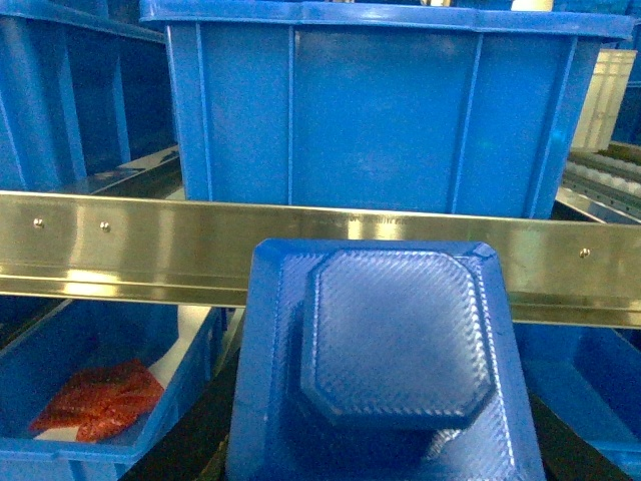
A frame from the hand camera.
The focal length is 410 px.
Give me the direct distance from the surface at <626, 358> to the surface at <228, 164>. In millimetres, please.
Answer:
That's roughly 949 millimetres.
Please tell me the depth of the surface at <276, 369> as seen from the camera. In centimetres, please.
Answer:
6.2 centimetres, roughly.
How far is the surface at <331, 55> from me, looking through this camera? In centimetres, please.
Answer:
Around 28.8 centimetres.
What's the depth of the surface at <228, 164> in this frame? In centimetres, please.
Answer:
32.3 centimetres from the camera.
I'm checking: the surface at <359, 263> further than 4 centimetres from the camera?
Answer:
Yes.
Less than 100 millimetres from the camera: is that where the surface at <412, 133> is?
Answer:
No.
